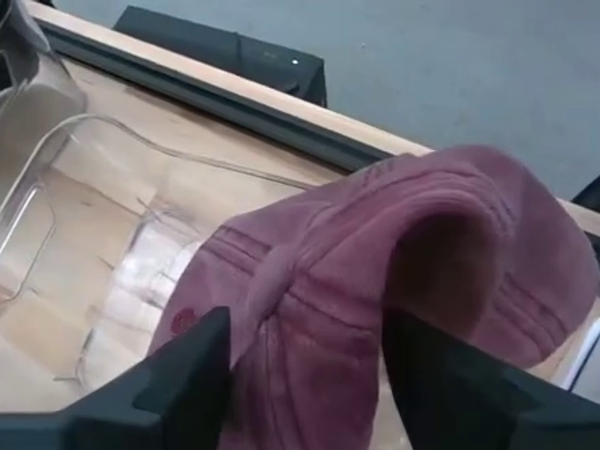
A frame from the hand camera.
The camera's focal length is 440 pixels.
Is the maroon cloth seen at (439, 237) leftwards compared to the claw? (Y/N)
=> N
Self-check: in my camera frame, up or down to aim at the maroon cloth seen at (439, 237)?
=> up
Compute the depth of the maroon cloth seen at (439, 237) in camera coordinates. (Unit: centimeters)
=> 10.2 cm
